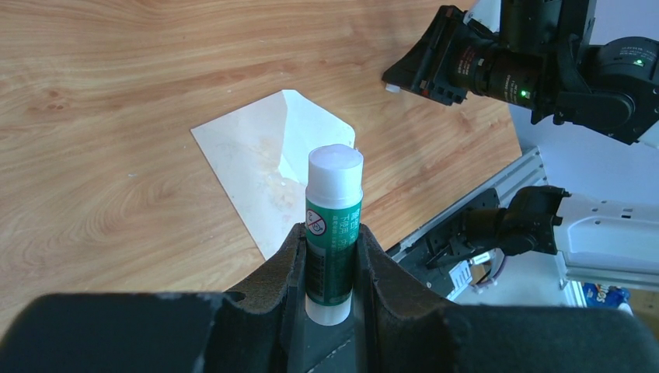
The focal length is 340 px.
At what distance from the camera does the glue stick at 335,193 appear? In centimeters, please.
10 centimeters.
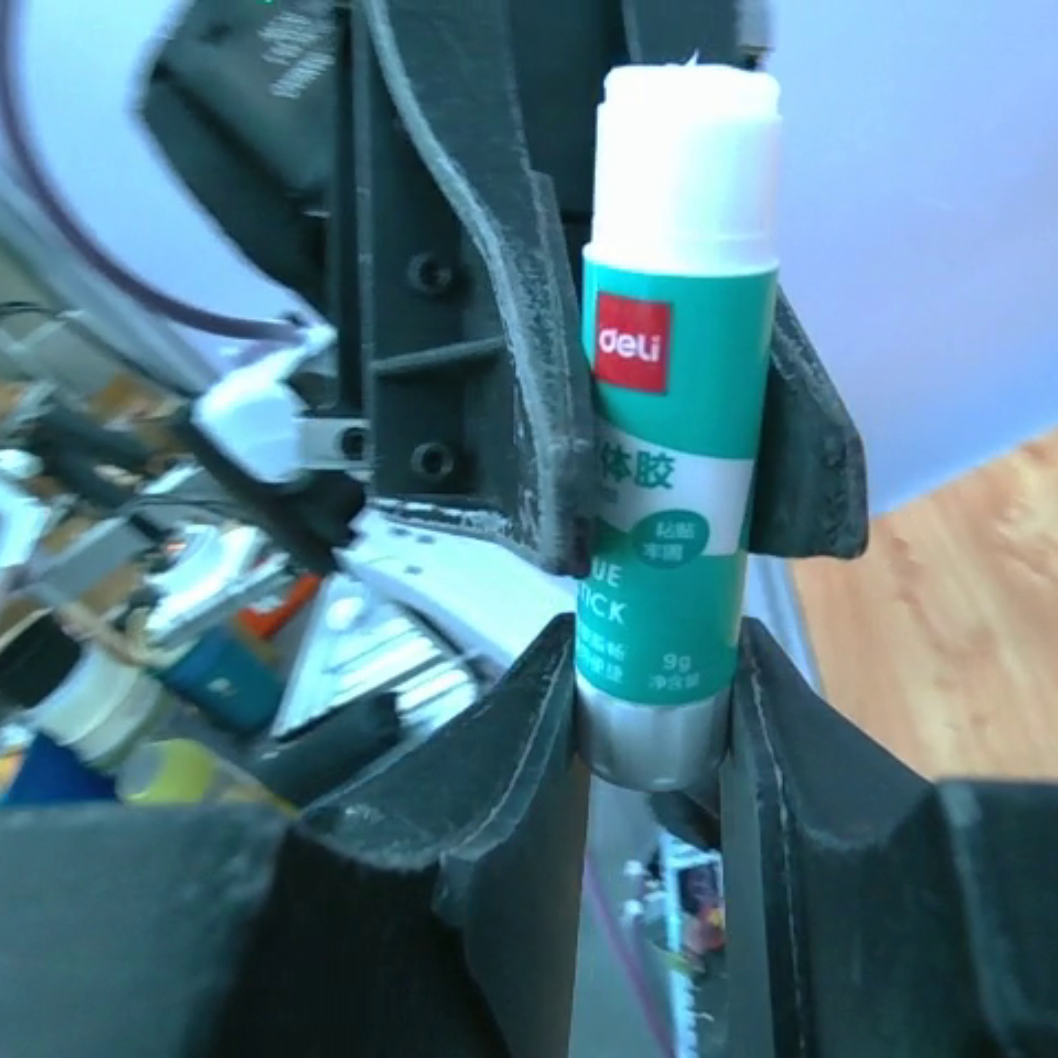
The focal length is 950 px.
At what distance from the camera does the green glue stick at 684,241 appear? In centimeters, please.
9 centimeters.
